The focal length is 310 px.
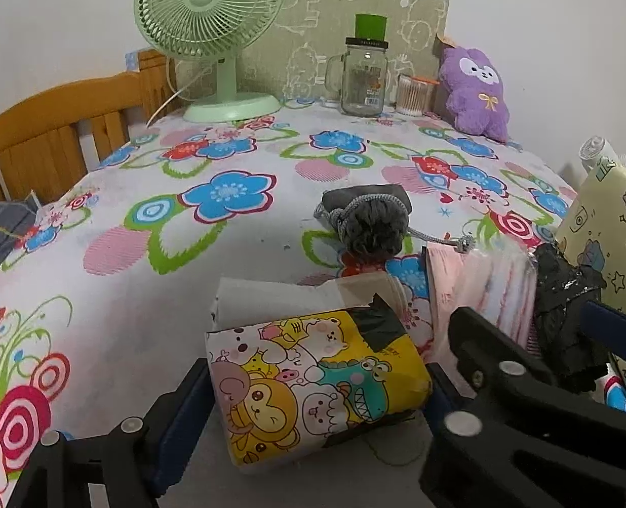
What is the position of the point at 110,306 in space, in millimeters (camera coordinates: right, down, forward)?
(-122, 29, 157)

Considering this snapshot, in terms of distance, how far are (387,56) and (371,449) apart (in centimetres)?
68.1

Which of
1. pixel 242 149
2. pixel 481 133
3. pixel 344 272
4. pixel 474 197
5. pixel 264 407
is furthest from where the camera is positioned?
pixel 481 133

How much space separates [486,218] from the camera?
0.251m

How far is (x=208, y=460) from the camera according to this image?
0.098m

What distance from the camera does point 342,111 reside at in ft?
1.743

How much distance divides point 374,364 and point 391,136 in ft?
1.271

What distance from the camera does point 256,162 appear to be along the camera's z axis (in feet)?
1.047

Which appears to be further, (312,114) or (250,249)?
(312,114)

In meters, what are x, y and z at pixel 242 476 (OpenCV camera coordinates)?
(-0.027, 0.084, 0.094)

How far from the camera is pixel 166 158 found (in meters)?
0.336

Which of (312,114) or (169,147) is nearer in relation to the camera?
(169,147)

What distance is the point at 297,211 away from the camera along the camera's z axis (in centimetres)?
24.0

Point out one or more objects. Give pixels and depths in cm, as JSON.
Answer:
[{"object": "colourful cartoon-print tissue pack", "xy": [312, 381], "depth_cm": 9.4}]

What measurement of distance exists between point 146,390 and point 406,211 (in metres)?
0.172

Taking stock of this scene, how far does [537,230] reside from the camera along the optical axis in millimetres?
245

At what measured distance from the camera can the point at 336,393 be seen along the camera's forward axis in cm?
9.2

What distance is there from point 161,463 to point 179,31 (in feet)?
1.589
